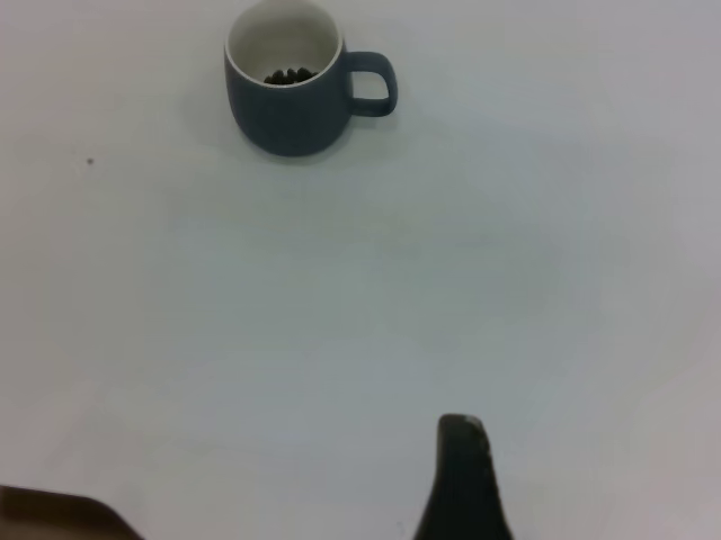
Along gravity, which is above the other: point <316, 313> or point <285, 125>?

Point <285, 125>

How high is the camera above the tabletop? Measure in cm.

45.9 cm

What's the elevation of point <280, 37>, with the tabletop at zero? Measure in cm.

5.5 cm

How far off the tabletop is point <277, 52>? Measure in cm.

4.4 cm

